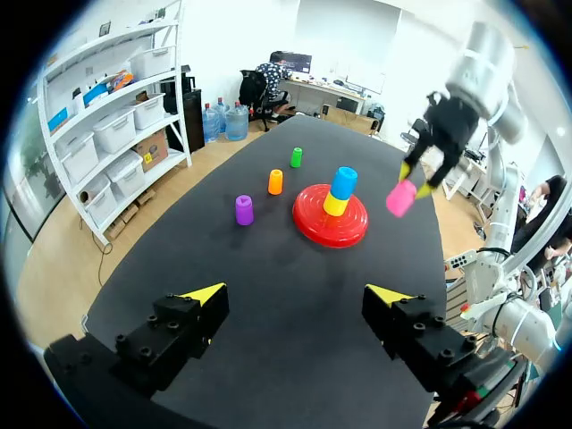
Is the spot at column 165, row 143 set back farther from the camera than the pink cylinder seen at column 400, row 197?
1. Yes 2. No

1

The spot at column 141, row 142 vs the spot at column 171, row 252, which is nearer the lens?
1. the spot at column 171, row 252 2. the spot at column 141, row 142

1

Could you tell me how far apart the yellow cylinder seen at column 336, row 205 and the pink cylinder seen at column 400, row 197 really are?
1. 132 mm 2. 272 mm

1

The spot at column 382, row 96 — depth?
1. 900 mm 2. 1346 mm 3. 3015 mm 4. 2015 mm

4

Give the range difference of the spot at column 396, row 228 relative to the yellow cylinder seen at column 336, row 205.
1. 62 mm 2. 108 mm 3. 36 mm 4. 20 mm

1

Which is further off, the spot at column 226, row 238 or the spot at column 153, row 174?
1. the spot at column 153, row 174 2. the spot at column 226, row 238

1

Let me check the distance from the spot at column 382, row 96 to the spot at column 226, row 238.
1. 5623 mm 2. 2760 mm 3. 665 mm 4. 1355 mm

2

